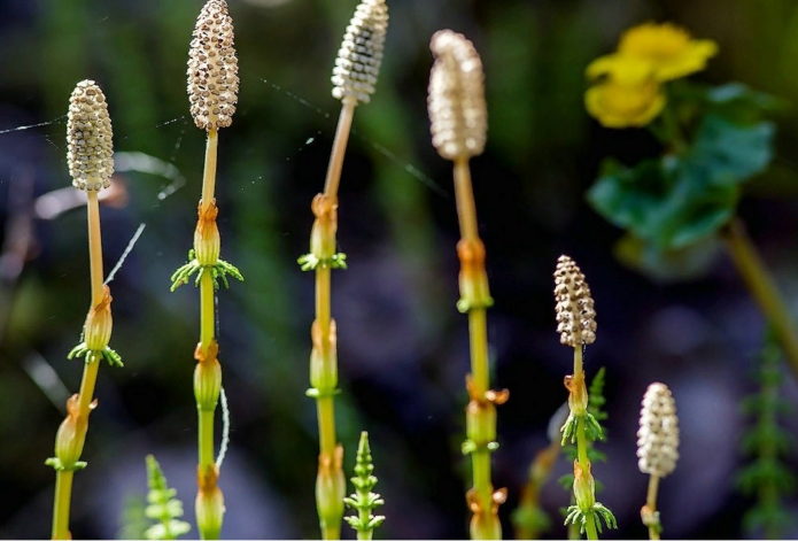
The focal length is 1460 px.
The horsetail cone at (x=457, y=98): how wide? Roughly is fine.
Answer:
1 centimetre
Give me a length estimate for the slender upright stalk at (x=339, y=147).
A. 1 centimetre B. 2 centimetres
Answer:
B
